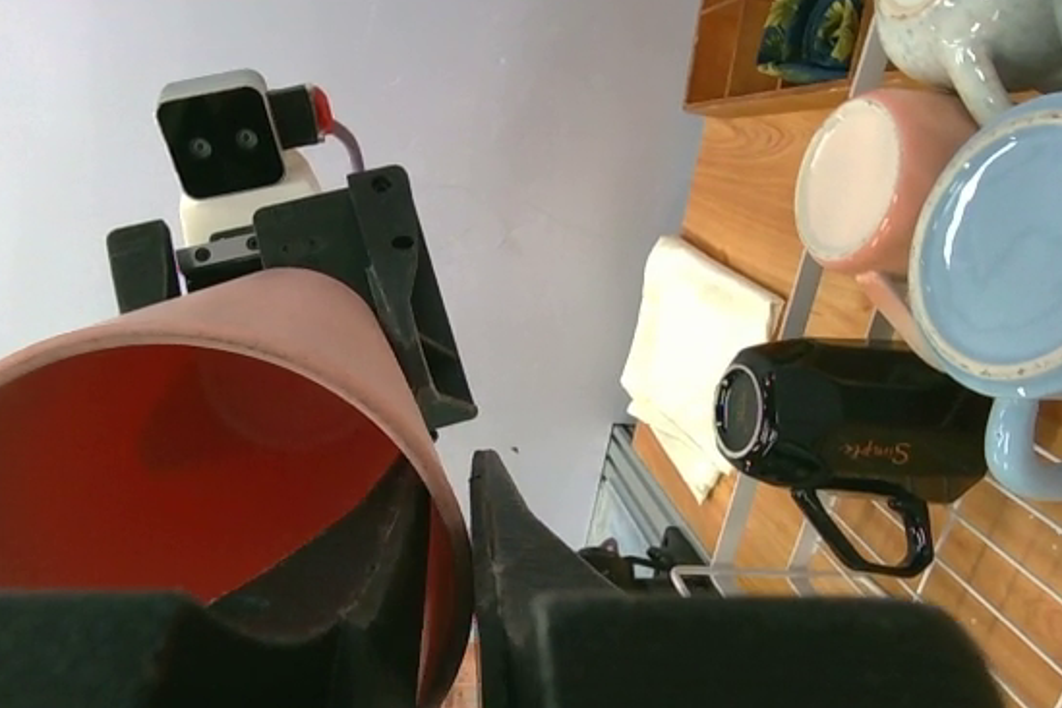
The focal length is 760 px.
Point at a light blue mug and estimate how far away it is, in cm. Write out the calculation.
Location: (1006, 277)
Edge pixels: (1007, 111), (1007, 488)
Size in pixels = 488 − 111 = 377 px
True size ≈ 13.5 cm
Depth = focal length × true size / size in pixels = 760 × 13.5 / 377 = 27.2 cm
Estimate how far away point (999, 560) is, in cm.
39.6
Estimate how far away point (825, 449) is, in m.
0.343
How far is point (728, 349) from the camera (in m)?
0.672
